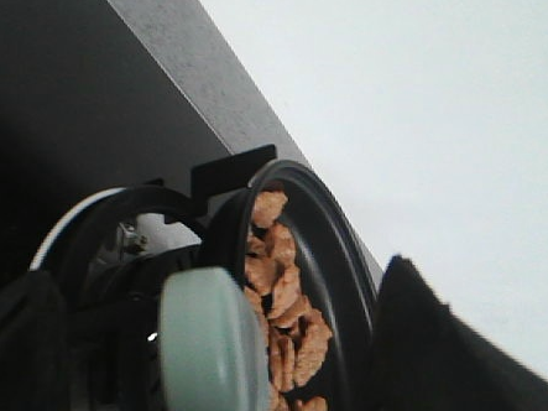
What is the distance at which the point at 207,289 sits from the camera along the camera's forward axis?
0.105m

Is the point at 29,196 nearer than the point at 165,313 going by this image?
No

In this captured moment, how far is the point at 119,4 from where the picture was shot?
33.7cm

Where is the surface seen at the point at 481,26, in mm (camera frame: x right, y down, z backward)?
(146, -126, -436)

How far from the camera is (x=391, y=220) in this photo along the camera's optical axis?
630 millimetres

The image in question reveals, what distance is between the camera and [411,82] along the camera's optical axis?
18.89 inches

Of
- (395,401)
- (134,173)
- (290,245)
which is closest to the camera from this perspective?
(395,401)

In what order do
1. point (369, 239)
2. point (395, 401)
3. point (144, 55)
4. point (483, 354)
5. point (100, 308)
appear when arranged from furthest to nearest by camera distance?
point (369, 239)
point (144, 55)
point (100, 308)
point (395, 401)
point (483, 354)

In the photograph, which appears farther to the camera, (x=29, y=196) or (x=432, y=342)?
(x=29, y=196)

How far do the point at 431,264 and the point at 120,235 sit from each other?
1.601ft

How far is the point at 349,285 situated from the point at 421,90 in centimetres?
23.2

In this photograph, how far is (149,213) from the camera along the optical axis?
0.290 meters

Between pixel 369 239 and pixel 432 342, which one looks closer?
pixel 432 342

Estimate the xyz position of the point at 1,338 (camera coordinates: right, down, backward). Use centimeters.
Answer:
(-3.8, 1.9, -8.4)

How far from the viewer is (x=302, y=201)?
0.933ft

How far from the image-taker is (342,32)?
1.464 feet

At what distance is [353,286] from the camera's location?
0.313m

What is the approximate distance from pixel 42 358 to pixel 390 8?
1.265 feet

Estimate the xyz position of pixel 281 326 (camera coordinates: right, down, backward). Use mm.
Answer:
(3, 49, -252)

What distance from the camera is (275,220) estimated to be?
27.4 cm

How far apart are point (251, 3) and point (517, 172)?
0.949 feet

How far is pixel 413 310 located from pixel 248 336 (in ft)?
0.099
